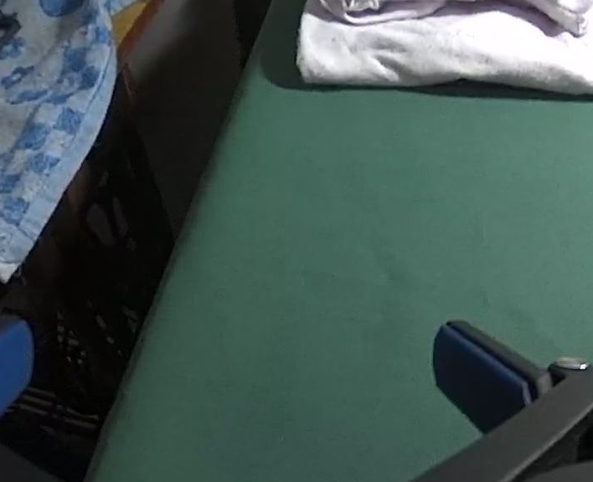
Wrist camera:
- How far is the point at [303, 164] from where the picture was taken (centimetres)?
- about 37.3 centimetres
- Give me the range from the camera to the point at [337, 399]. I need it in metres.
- about 0.275 metres
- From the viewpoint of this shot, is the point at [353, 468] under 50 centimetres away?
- yes
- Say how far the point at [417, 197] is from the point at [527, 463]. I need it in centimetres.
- about 28.2 centimetres
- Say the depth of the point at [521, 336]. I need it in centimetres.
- about 28.7 centimetres
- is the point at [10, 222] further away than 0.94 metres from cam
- no
